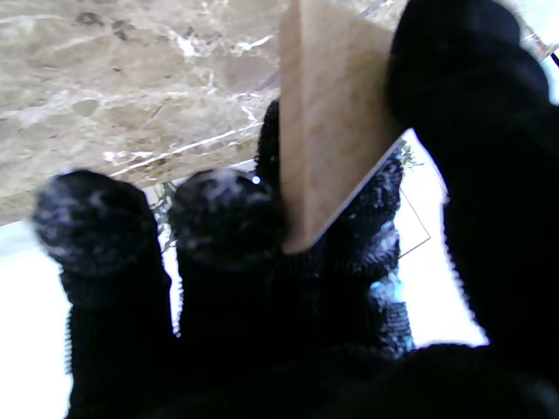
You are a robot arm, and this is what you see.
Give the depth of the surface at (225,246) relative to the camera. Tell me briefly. The scene depth at the surface at (225,246) is 2.9 in.
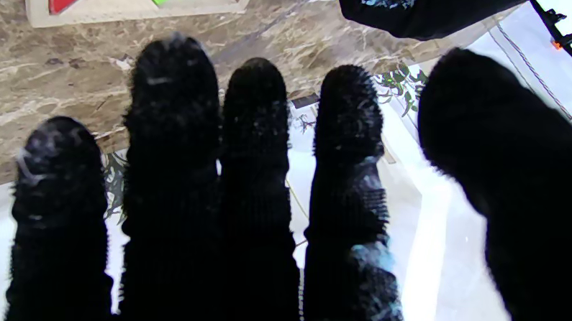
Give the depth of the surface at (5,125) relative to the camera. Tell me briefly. The scene depth at the surface at (5,125) is 12.1 in.
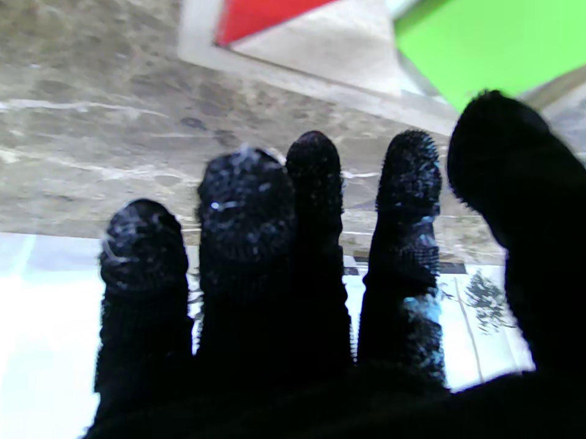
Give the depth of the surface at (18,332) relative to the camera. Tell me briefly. The scene depth at the surface at (18,332) is 11.0 in.
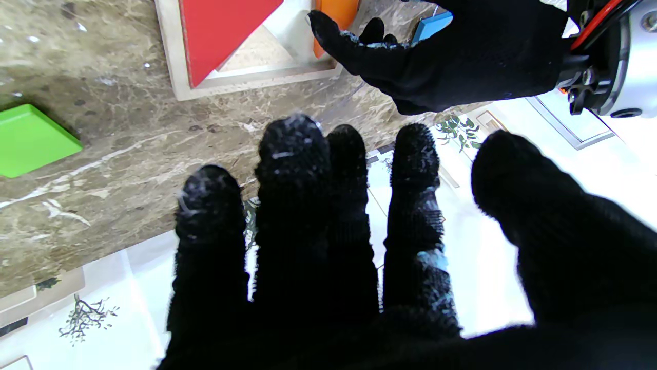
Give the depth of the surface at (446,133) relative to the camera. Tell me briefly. The scene depth at the surface at (446,133) is 30.3 in.
